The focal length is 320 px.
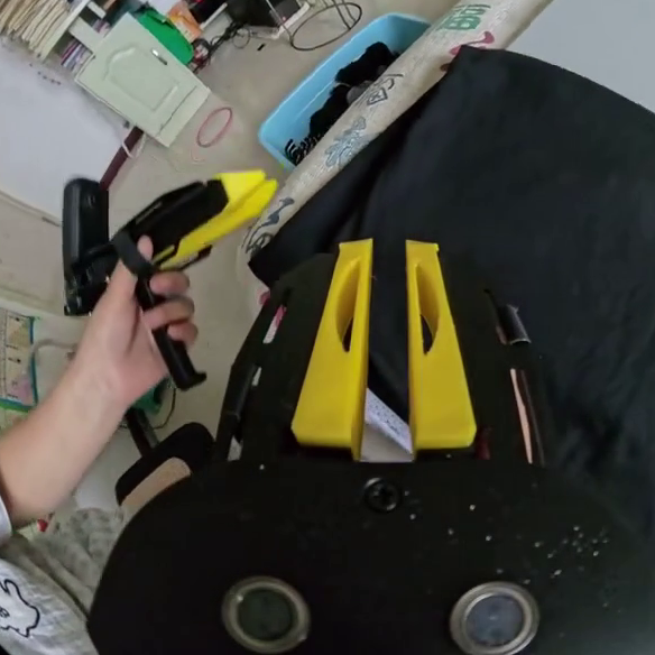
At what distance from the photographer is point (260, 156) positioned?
46.89 inches

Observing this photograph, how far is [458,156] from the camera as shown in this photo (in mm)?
208

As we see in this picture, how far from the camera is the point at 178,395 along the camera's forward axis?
128.1 cm

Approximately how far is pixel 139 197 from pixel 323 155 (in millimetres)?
1828

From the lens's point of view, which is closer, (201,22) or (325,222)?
(325,222)

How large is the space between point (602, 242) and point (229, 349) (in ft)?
3.82

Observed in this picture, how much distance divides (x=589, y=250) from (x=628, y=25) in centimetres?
33.2

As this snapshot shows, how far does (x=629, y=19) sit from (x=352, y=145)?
40.1cm

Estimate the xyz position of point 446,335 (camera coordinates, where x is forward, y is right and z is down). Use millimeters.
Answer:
(78, 30, 3)

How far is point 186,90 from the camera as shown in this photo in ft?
4.50

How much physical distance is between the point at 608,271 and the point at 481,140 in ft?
0.47

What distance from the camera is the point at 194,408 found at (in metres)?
1.24

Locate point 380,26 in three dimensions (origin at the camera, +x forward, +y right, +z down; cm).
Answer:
(50.2, 9.3, -68.4)

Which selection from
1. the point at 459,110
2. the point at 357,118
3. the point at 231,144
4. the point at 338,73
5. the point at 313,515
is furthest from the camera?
the point at 231,144

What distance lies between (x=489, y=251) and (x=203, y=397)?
1235 mm

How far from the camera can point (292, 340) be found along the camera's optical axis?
0.08 metres

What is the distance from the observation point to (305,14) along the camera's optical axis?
1.25m

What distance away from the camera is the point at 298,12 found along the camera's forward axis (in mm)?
1246

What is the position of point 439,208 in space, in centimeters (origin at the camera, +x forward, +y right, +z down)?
(21.3, 8.2, -8.8)

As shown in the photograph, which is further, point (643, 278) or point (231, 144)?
point (231, 144)

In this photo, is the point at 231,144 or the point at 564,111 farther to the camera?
the point at 231,144

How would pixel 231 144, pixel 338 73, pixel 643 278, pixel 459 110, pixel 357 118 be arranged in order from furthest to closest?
1. pixel 231 144
2. pixel 338 73
3. pixel 357 118
4. pixel 459 110
5. pixel 643 278

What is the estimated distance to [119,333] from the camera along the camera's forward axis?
0.23m
